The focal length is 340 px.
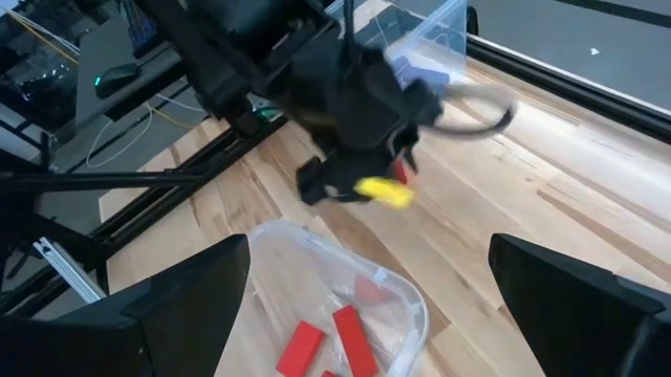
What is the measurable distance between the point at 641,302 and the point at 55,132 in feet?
12.593

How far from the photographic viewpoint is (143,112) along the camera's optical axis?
2707mm

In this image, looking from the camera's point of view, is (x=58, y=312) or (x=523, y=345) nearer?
(x=523, y=345)

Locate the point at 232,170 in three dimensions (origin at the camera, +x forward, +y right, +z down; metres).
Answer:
(0.628, -0.203, -0.035)

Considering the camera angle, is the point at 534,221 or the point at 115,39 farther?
the point at 115,39

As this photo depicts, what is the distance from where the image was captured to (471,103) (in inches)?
20.39

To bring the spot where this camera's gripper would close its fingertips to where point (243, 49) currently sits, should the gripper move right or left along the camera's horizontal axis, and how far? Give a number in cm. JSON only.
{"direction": "left", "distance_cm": 8.5}

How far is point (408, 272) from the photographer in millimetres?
409

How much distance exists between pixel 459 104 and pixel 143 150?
8.191 feet

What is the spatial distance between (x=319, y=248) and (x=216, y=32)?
191 millimetres

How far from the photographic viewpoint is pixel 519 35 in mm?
1755

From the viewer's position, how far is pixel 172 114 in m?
2.515

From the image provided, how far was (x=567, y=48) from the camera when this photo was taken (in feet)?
5.243

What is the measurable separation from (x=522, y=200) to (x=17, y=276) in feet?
9.133

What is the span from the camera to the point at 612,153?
1.314 feet

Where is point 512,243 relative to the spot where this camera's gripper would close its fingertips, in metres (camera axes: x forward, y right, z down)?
(-0.014, 0.037, -0.003)

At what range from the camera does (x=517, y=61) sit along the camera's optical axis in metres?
0.515

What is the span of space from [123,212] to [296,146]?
35.5 cm

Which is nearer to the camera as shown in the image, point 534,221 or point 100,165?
point 534,221

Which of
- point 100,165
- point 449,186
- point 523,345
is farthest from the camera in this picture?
point 100,165

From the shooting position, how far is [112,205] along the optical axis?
687 mm

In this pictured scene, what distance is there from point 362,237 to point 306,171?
0.420 feet

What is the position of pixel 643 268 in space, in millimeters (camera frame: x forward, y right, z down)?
(330, 294, 78)

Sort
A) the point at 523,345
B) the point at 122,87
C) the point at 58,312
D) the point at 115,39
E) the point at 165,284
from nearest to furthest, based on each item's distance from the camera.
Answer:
the point at 165,284 < the point at 523,345 < the point at 58,312 < the point at 122,87 < the point at 115,39

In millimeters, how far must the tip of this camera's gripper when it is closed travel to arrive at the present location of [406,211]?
354

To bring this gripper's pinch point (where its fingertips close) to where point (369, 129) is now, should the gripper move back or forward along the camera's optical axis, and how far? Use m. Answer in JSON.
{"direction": "forward", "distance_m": 0.140}

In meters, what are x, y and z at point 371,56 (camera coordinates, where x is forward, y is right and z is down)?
(0.235, 0.020, -0.092)
